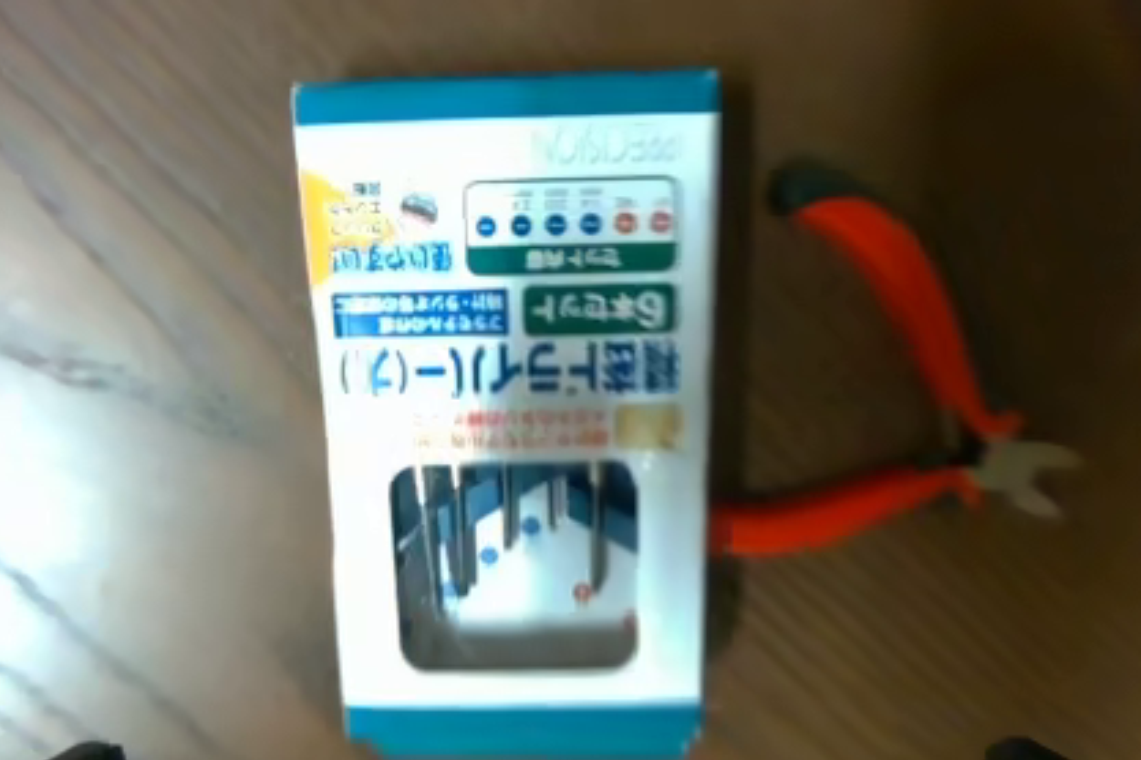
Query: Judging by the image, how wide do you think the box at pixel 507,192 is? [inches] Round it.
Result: 3 inches.
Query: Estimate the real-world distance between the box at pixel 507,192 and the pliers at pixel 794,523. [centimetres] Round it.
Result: 10 centimetres.
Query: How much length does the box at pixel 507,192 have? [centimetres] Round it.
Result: 13 centimetres.
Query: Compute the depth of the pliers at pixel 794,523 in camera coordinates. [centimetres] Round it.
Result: 20 centimetres.
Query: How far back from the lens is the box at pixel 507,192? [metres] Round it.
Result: 0.16 metres.
